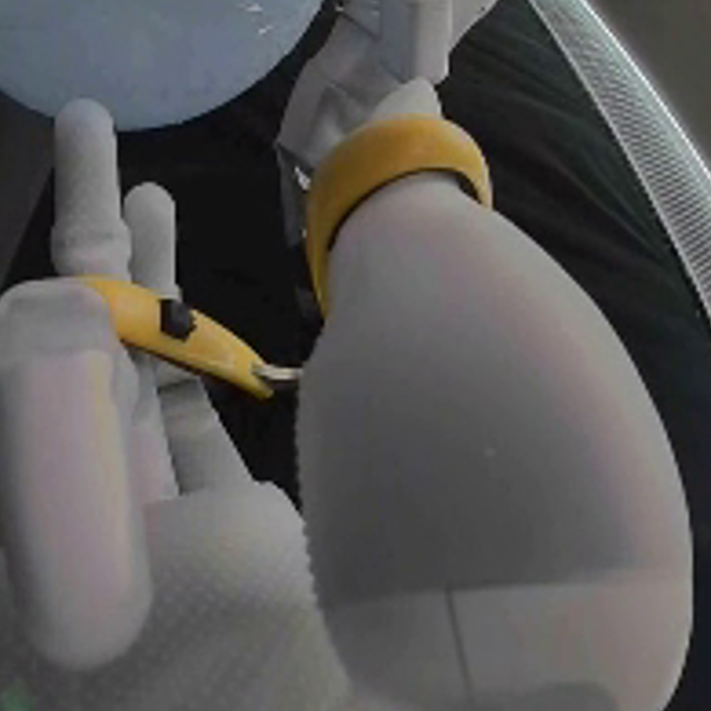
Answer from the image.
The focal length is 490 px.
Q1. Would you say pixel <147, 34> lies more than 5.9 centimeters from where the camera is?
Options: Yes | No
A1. Yes

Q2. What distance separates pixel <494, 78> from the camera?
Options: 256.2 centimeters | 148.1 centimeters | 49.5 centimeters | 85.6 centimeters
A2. 148.1 centimeters

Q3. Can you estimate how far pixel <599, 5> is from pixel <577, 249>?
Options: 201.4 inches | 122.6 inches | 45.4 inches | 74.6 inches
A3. 45.4 inches

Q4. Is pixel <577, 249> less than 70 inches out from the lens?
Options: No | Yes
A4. Yes

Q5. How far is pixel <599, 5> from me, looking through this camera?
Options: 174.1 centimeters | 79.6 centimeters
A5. 174.1 centimeters

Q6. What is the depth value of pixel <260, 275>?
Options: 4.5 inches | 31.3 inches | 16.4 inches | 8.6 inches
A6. 31.3 inches

